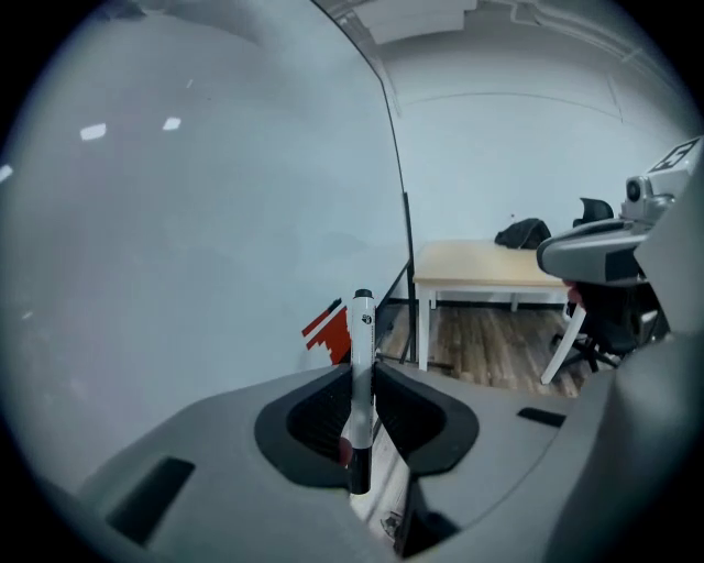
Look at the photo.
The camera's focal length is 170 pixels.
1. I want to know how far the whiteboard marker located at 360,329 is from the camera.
I'd say 4.7 inches.
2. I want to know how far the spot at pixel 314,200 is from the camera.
I'd say 8.4 inches.
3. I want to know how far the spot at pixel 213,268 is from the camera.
I'd say 4.5 inches.
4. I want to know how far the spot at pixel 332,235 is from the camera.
I'd say 10.1 inches.
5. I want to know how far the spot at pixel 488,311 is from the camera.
I'd say 56.6 inches.
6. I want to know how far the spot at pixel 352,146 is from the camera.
I'd say 11.5 inches.
